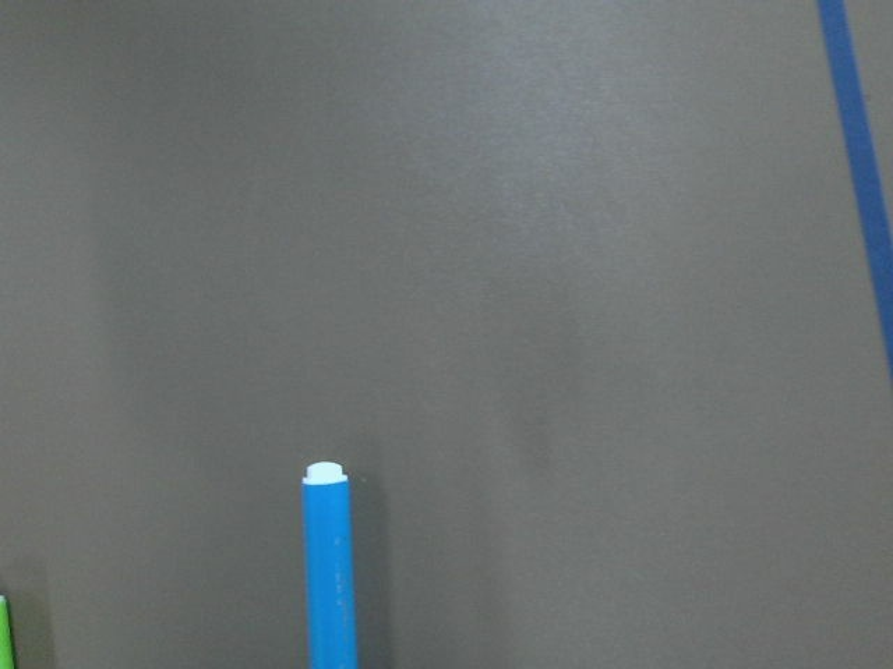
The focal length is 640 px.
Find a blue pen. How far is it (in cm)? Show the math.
Location: (327, 542)
Edges: (306, 566), (352, 564)
Apparent size = √((352 − 306)² + (566 − 564)²) = 46 px
Physical size ≈ 1.5 cm
Depth = focal length × physical size / apparent size = 640 × 1.5 / 46 = 20.9 cm
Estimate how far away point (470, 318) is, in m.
0.23
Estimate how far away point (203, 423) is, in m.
0.23
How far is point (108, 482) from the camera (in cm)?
23.0
